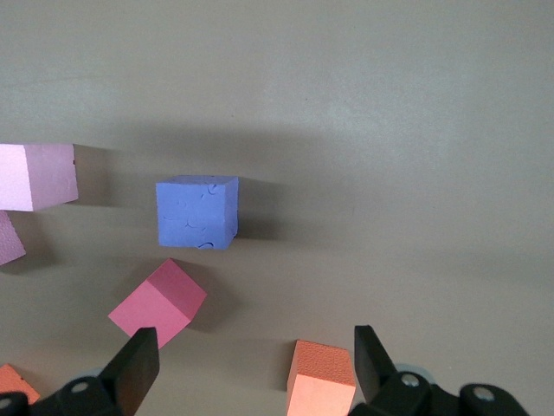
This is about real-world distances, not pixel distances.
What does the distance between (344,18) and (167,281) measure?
12.04 inches

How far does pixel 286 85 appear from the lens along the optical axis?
1.062 feet

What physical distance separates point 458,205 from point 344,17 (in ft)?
0.703

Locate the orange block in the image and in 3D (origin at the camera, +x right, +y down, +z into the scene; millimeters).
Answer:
(323, 379), at (44, 167, 328)

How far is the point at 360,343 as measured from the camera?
0.448ft

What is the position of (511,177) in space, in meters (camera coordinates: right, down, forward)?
(0.231, -0.032, 0.330)

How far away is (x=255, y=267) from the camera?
1.205 feet

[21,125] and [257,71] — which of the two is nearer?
[257,71]

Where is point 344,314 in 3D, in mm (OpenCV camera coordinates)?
(74, 117, 373)

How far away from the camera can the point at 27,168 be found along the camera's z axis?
29.2cm

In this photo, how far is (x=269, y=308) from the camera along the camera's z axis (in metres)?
0.377

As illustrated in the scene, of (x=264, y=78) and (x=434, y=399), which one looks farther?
(x=264, y=78)

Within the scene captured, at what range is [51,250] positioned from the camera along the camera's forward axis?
0.378m

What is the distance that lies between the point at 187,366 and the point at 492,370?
354 mm

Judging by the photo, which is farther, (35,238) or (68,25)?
(35,238)

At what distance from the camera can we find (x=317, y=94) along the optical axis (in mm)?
324

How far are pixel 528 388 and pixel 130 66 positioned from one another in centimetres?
55.5

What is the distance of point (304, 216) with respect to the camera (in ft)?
1.152
